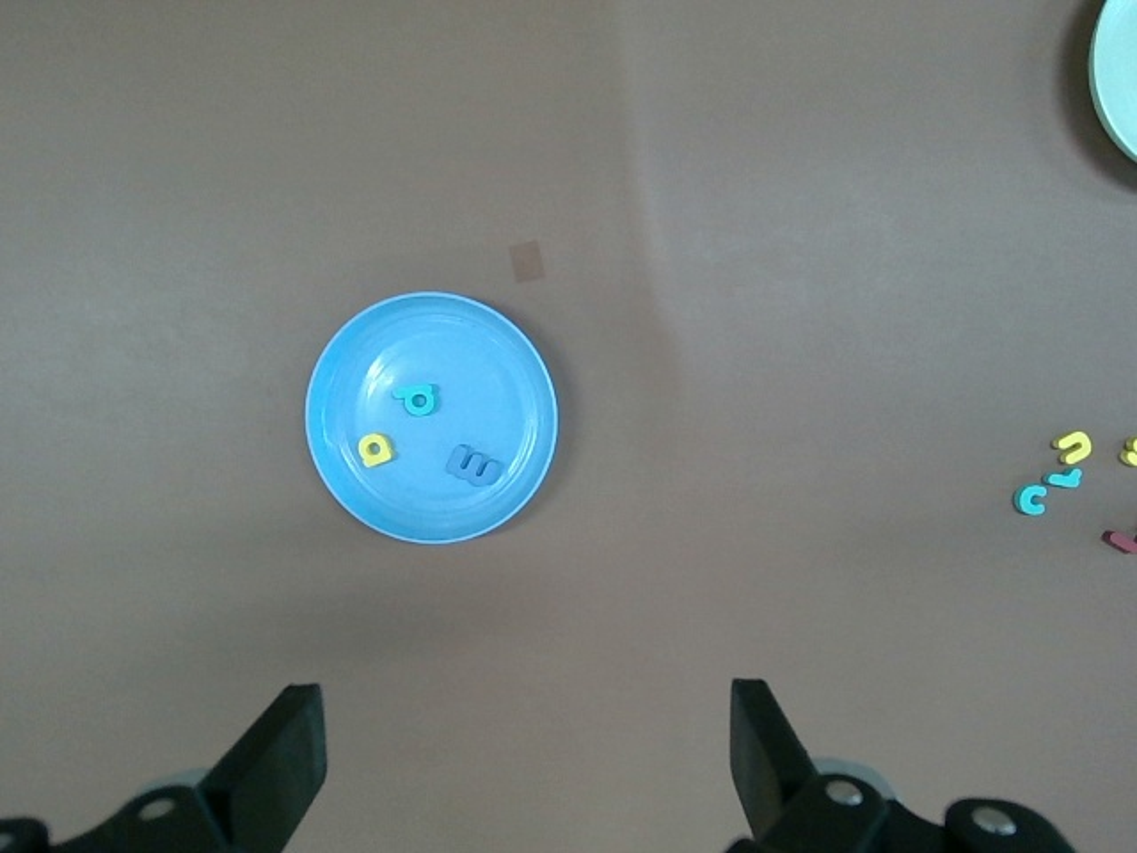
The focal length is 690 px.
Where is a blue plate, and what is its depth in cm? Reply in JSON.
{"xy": [432, 398], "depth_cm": 55.4}
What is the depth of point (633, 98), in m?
0.539
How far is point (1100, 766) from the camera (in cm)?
59.2
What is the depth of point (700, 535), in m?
0.573
